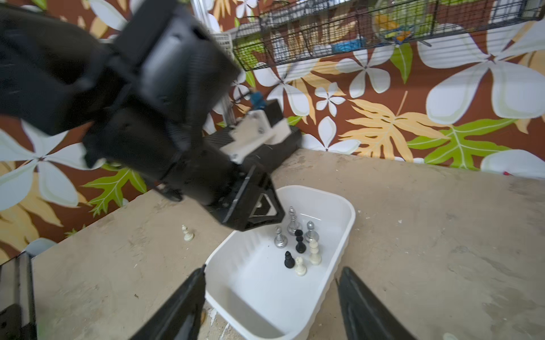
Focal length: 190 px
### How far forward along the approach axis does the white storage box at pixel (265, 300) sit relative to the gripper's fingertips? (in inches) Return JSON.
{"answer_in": 4.3}

